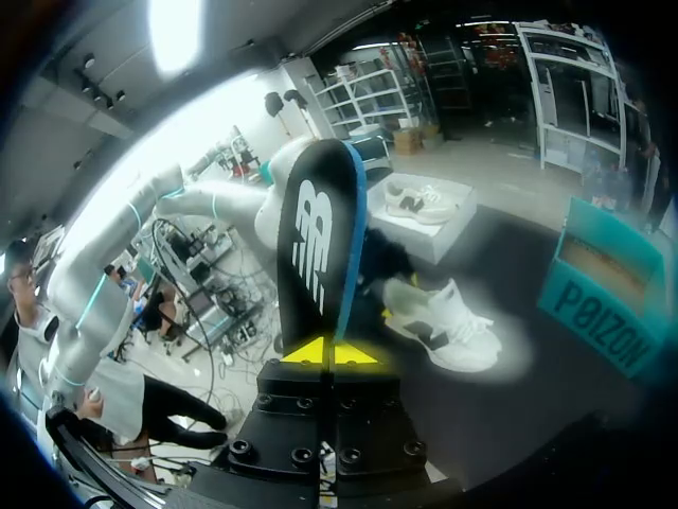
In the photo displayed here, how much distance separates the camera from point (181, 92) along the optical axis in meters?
2.62

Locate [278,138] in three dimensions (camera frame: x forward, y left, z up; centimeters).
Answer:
(407.1, 111.4, 241.1)

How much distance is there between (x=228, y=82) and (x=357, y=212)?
16.234ft

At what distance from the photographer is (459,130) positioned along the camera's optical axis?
3.18 meters

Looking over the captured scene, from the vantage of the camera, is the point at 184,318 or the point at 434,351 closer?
the point at 434,351

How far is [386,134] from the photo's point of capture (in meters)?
3.71

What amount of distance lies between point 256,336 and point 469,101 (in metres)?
5.59

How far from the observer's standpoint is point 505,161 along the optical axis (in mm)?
2014

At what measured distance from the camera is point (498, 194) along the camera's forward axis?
66.68 inches

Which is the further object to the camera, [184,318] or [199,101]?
[199,101]

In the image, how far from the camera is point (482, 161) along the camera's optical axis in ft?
7.23

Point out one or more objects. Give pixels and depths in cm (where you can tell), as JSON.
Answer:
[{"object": "shoe", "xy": [445, 323], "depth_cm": 35.4}, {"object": "insole", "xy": [319, 244]}]

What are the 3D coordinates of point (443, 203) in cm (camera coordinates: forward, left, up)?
(65.6, -36.4, 17.2)

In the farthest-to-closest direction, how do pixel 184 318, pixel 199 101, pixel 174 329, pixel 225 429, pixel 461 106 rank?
pixel 461 106
pixel 199 101
pixel 174 329
pixel 184 318
pixel 225 429

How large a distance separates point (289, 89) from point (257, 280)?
4192 mm

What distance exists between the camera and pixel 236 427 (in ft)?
3.65

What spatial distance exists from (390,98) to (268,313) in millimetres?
4063

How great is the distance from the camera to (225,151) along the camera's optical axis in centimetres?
135.0
